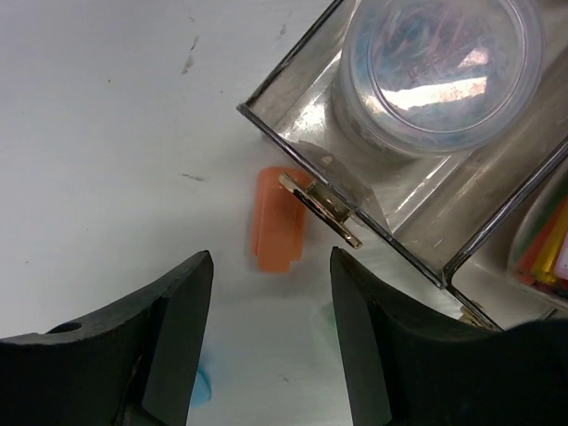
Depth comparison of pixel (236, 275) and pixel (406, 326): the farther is pixel (236, 275).
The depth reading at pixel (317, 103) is seventeen centimetres.
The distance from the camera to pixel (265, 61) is seventeen centimetres.
